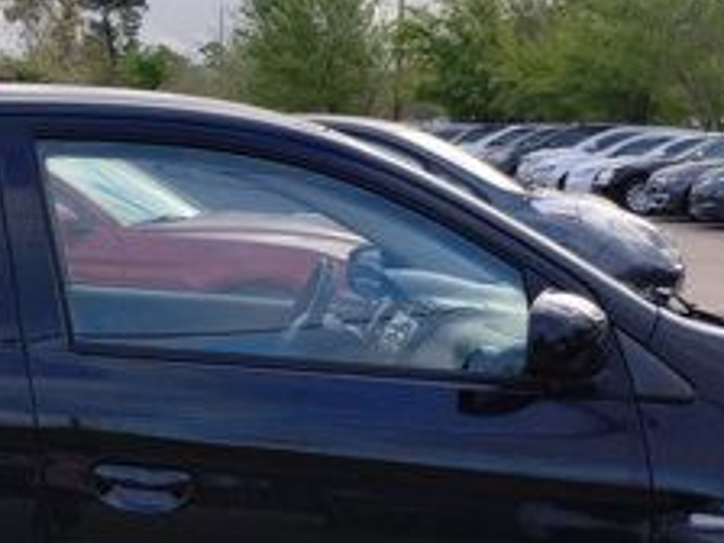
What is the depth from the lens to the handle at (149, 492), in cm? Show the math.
Opposite edges: (94, 485), (190, 496)
Actual size across the view ≈ 16.5 cm
Apparent size = √((190 - 94)² + (496 - 485)²) = 97 px
Focal length ≈ 1670 px
Depth = focal length · actual size / apparent size = 1670 · 16.5 / 97 = 284.1 cm
